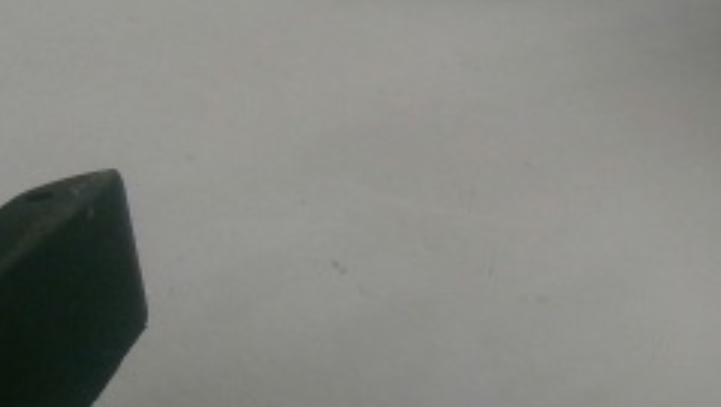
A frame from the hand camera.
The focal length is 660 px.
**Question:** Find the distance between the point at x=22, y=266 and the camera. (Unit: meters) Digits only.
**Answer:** 0.069

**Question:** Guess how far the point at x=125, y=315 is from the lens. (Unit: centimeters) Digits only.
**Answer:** 8.9

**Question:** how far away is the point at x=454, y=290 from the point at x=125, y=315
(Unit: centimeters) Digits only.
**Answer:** 10.4

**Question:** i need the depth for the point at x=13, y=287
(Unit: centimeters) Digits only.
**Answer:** 6.8

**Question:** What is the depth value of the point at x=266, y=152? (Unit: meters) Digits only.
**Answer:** 0.198

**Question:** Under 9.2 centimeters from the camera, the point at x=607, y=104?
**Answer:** No

